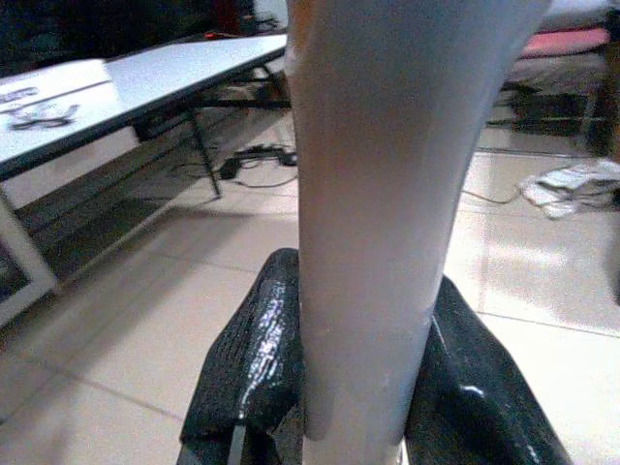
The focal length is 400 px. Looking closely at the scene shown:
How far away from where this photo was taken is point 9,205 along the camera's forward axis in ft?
3.329

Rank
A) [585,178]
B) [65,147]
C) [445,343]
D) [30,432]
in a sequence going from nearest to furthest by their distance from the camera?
[445,343], [65,147], [30,432], [585,178]

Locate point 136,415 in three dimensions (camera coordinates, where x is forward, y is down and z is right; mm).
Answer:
(819, 378, -369)

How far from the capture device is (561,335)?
0.859 meters

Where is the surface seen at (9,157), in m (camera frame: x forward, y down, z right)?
(0.533, -0.105, -0.413)

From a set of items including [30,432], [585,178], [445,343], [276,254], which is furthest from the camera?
[585,178]

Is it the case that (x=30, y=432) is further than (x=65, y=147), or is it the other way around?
(x=30, y=432)

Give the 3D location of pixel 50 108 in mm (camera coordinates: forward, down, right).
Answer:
(723, -231, -484)

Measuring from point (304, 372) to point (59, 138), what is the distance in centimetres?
66.1

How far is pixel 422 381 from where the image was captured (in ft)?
0.203

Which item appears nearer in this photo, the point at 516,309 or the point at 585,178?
the point at 516,309

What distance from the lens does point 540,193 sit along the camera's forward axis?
51.31 inches

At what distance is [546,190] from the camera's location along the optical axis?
4.312 ft

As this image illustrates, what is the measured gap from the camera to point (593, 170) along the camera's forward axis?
133.2cm

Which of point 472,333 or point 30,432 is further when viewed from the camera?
point 30,432

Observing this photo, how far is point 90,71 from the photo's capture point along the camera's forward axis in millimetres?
893

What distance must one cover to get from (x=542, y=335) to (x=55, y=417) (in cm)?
106.9

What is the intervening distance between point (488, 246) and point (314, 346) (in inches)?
45.73

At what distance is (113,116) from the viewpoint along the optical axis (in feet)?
2.138

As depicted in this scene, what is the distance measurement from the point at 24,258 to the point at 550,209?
1.531 metres

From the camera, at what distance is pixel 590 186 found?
128.3 cm

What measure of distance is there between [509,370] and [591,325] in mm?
1021

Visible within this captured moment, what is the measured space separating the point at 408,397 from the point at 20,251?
1.252 metres
